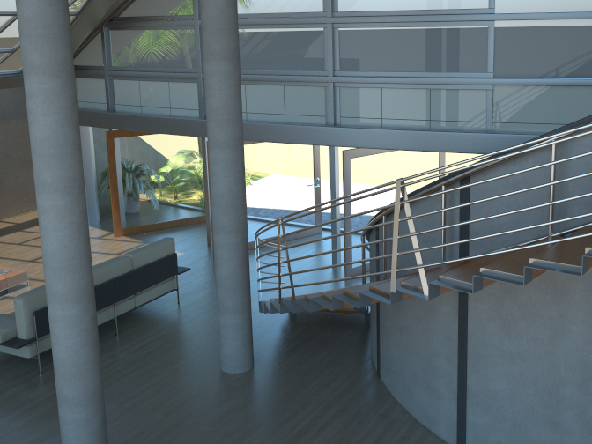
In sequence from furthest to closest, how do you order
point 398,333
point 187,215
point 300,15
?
1. point 187,215
2. point 300,15
3. point 398,333

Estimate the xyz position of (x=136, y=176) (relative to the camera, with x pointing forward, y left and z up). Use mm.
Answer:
(14713, 2956, 848)

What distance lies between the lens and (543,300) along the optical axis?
6028 millimetres

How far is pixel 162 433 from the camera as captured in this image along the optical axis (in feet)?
25.2

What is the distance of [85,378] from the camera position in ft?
22.1

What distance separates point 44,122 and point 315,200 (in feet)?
27.7

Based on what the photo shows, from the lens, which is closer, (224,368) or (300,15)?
(224,368)

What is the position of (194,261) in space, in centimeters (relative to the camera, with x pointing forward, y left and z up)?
(1310, 167, -64)

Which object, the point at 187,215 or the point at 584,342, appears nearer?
the point at 584,342

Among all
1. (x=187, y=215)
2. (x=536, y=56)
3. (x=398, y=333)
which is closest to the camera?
(x=398, y=333)

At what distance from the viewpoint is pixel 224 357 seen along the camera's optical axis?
8899 mm

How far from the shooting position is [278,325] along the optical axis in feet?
33.5

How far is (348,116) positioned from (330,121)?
11.6 inches

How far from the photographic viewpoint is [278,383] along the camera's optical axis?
28.2ft

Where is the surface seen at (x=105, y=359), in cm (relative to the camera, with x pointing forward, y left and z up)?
(941, 223, -161)

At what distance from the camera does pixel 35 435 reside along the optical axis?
777cm

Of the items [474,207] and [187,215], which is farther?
[187,215]

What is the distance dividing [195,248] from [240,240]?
17.7ft

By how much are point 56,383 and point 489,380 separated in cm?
366

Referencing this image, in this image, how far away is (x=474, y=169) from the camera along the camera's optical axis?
619 centimetres

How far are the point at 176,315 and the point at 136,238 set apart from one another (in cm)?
425

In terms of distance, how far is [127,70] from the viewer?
46.9 feet

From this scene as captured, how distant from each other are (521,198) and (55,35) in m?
3.80
